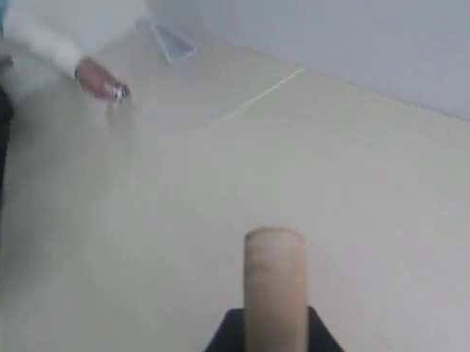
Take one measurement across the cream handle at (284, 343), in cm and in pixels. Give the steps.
Physical size: about 1.2 cm
Endpoints: (244, 343), (308, 343)
Size in the image = 308 - 244 = 64 px
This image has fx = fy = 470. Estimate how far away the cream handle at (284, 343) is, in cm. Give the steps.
Distance from the camera = focal length * physical size / size in the image = 470 * 1.2 / 64 = 8.8 cm
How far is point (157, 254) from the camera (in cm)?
68.2
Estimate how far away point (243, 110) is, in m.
0.925
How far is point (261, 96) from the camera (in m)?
0.937
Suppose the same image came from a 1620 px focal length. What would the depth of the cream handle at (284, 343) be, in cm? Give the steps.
Distance from the camera = focal length * physical size / size in the image = 1620 * 1.2 / 64 = 30.4 cm
